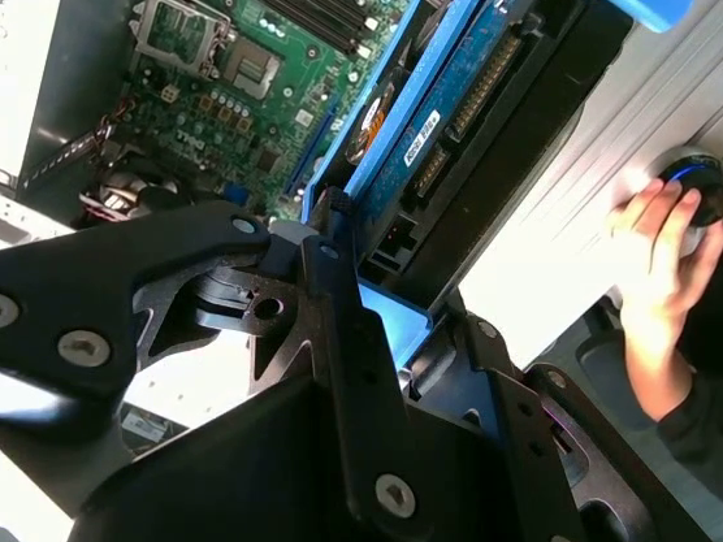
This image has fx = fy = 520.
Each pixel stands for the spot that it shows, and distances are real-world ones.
the spot at pixel column 591, row 154 / the spot at pixel column 702, row 121 distance ... 3.8 inches
depth reading for the spot at pixel column 234, row 338 ... 24.1 inches
farther from lens, the spot at pixel column 591, row 154 or the spot at pixel column 230, row 255 ... The spot at pixel column 591, row 154
proximity winner the spot at pixel column 359, row 209 vs the spot at pixel column 702, row 121 ... The spot at pixel column 359, row 209
true distance the spot at pixel column 234, row 338 to the spot at pixel column 359, row 209 ... 19.5 inches
estimated 3D distance, the spot at pixel column 230, row 255 to the spot at pixel column 207, row 46 ... 15.0 inches
